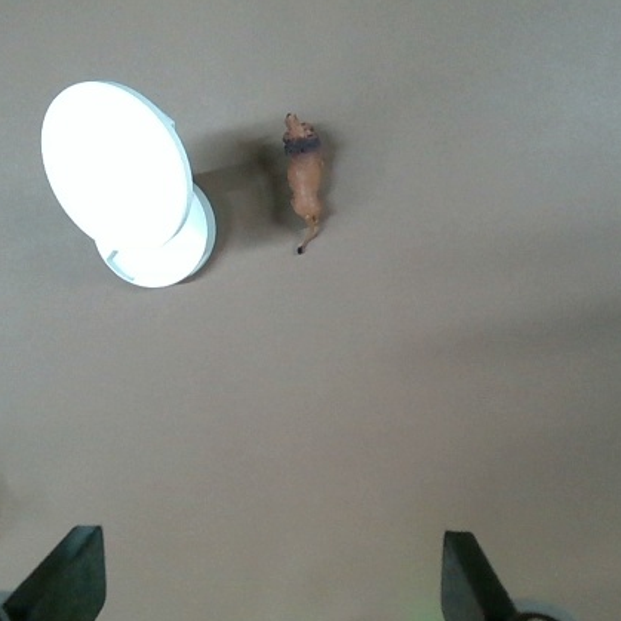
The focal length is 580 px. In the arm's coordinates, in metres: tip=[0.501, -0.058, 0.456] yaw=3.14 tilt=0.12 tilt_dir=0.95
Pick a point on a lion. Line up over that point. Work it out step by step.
Lion: pixel (306, 175)
Spot straight below the gripper: (330, 327)
Error right in the image ≈ -0.017 m
Error up in the image ≈ 0.150 m
Image right, in the arm's axes = (cos(yaw), sin(yaw)) = (cos(3.14), sin(3.14)) = (-1.000, 0.002)
Image up, in the arm's axes = (-sin(yaw), cos(yaw)) = (-0.002, -1.000)
Move = error right · image right + error up · image up = -0.017 · (-1.000, 0.002) + 0.150 · (-0.002, -1.000) = (0.017, -0.150) m
Target = tip + move = (0.501, -0.058) + (0.017, -0.150) = (0.518, -0.208) m
Length of the move = √(0.017² + (-0.150)²) = 0.151 m
Lined up before the move (within 0.02 m)? 0.151 ≥ 0.02, so no
